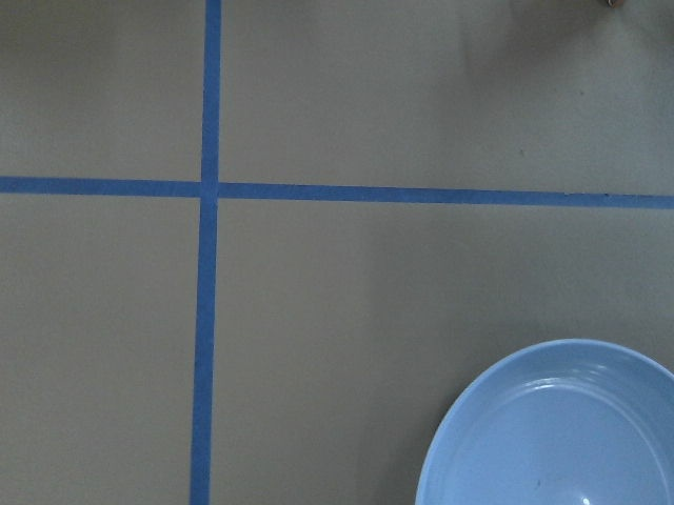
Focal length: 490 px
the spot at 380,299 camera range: 0.294 m
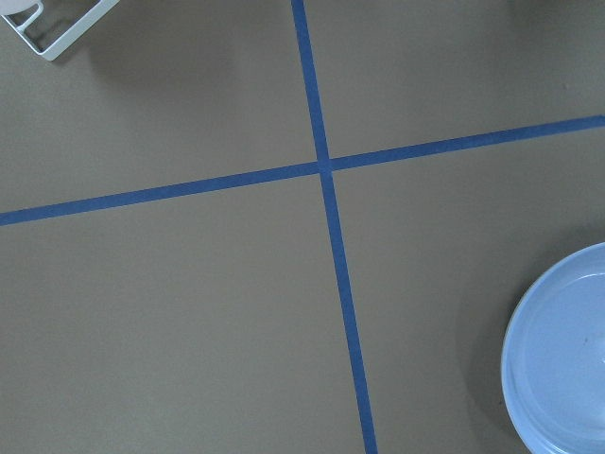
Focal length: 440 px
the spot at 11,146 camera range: 0.354 m
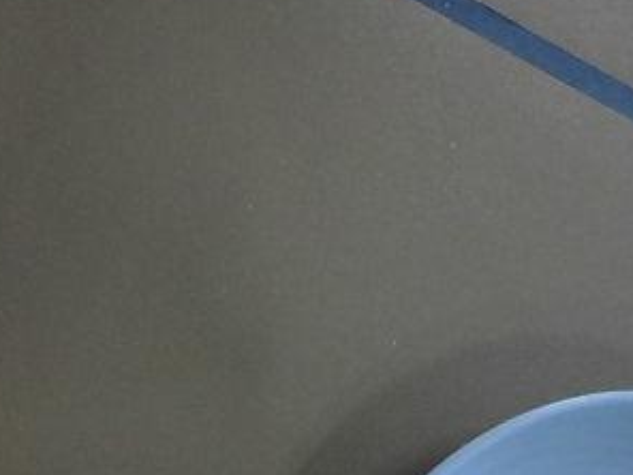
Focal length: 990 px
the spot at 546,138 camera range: 0.295 m
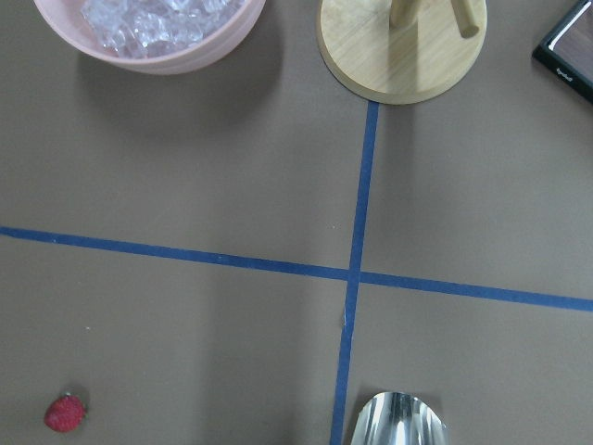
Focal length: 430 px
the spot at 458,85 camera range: 0.383 m
